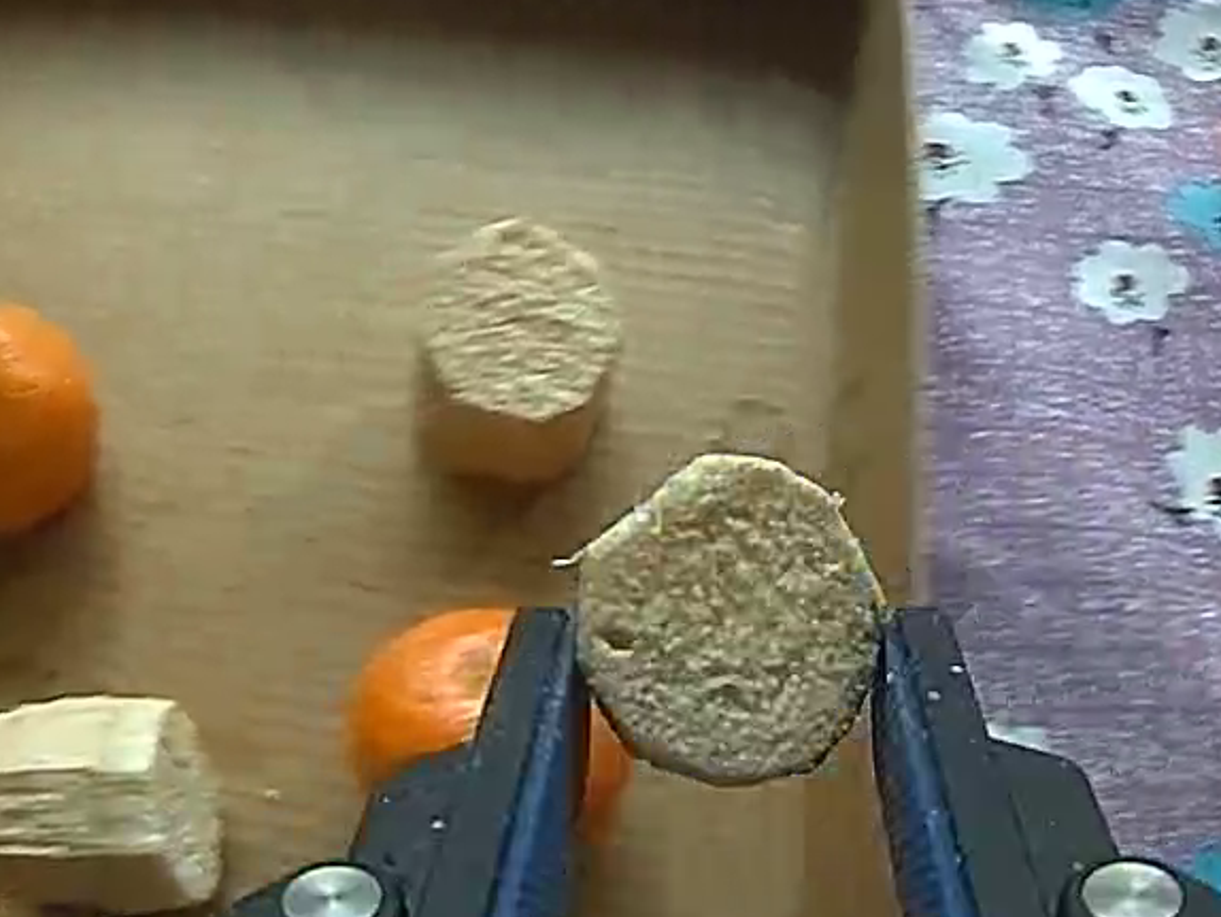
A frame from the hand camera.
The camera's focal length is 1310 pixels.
(1) Could you check which is nearer to the camera, the cardboard tray or the pale round chunk at (730, 603)?
Solution: the pale round chunk
(2) teleop here, will the pale round chunk at (730, 603) fit between the pads at 1 cm open?
Solution: no
(3) Measure the pale round chunk at (730, 603) to the cardboard tray at (175, 64), straight line. Answer in cm.
Solution: 18.7 cm
